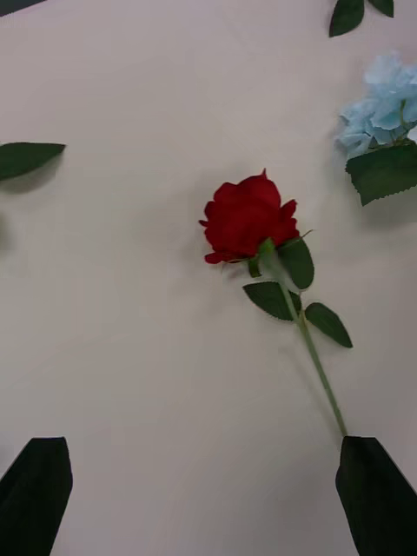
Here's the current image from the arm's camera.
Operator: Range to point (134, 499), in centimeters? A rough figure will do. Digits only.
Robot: 28
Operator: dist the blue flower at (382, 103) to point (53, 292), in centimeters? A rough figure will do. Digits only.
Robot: 36
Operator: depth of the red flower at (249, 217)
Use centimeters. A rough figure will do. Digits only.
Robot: 28
